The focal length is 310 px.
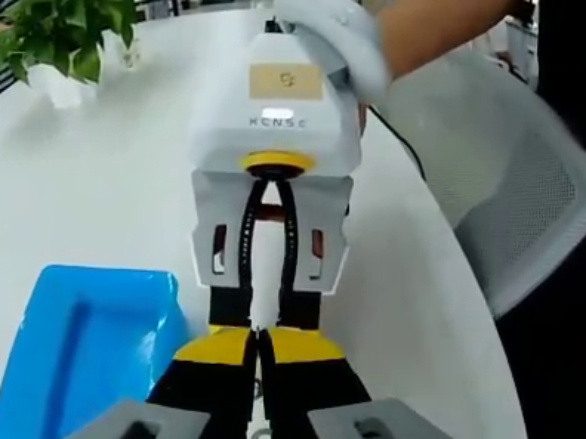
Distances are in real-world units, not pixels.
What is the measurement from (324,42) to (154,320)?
0.231m

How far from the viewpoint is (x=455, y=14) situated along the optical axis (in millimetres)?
176

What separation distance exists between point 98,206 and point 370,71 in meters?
0.343

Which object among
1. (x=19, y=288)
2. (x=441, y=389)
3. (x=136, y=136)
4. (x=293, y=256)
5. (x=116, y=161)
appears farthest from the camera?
(x=136, y=136)

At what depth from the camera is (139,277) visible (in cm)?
20.3

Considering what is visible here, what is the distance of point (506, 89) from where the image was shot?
29.7 centimetres

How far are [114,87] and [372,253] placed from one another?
0.669m

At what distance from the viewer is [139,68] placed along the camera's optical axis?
691 mm

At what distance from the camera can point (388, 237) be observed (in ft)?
1.010

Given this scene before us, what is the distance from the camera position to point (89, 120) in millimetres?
481

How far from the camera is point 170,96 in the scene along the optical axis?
54.2 cm

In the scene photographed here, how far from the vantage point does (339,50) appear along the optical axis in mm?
104

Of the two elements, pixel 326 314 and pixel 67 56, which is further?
pixel 67 56

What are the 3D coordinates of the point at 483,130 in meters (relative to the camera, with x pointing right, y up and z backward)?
(0.241, 0.102, -0.327)

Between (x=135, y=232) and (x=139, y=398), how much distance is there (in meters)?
0.176

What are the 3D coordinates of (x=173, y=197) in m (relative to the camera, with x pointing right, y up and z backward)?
(-0.136, 0.024, -0.340)

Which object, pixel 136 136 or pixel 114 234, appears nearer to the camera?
pixel 114 234
